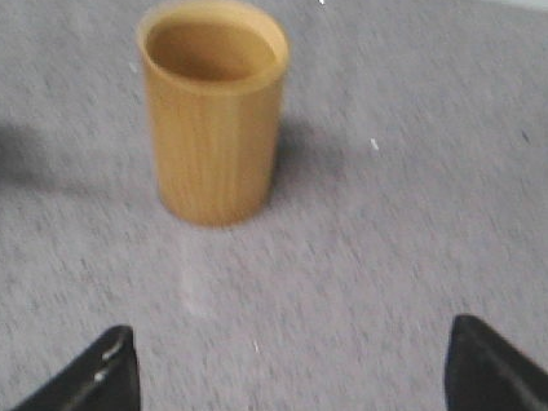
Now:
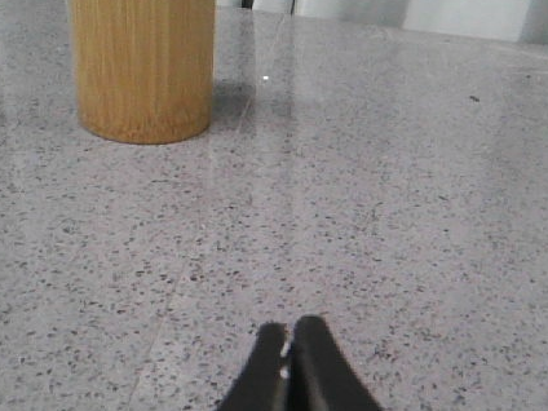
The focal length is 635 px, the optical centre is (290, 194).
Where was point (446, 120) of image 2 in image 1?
[489, 175]
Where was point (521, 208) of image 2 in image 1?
[531, 317]
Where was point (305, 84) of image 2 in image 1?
[361, 115]
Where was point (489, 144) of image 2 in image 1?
[522, 215]
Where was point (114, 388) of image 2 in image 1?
out of view
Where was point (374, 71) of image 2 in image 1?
[431, 87]
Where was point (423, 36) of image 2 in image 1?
[492, 14]
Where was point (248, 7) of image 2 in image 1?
out of view
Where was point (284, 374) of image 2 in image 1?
on the gripper
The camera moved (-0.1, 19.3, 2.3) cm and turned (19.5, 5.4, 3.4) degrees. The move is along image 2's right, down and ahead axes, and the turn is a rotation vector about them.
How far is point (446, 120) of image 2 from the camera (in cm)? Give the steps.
In image 1: (489, 175)
Lens distortion: small
Without the rotation = (489, 175) rotated by (-19.5, -5.4, -3.4) degrees = (437, 385)
Parallax in y = 385 - 120 = 265 px
Pixels from centre = 385 - 194 = 191 px
Depth = (focal length * move down - pixels from centre * move ahead) / parallax = (635 * 19.3 - 191 * 2.3) / 265 = (12255.5 - 439.3) / 265 = 11816.2 / 265 = 44.6 cm
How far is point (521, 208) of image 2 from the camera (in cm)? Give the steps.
In image 1: (531, 317)
Lens distortion: small
Without the rotation = (531, 317) rotated by (-19.5, -5.4, -3.4) degrees = (505, 543)
Parallax in y = 543 - 208 = 335 px
Pixels from centre = 543 - 194 = 349 px
Depth = (focal length * move down - pixels from centre * move ahead) / parallax = (635 * 19.3 - 349 * 2.3) / 335 = (12255.5 - 802.7) / 335 = 11452.8 / 335 = 34.2 cm
